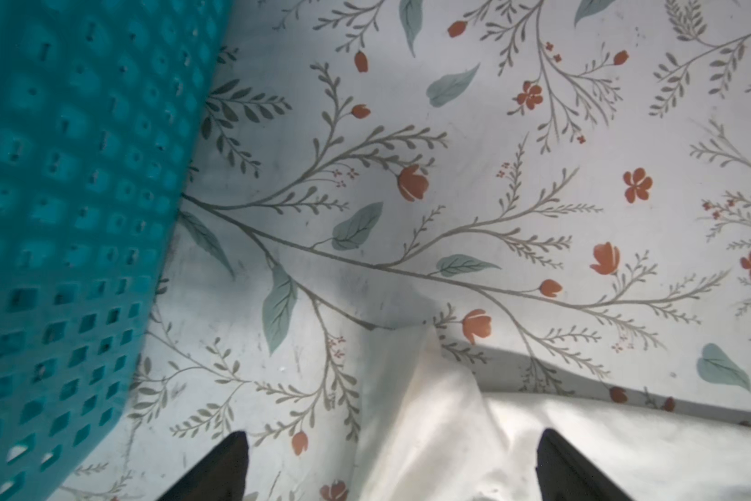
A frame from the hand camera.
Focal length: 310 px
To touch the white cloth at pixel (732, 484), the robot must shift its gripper 18 centimeters right, 7 centimeters down and 3 centimeters forward.
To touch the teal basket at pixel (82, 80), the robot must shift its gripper 8 centimeters left, 9 centimeters up and 3 centimeters forward.
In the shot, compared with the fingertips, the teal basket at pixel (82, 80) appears higher.
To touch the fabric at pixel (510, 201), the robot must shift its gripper 6 centimeters right, 5 centimeters up and 9 centimeters forward.
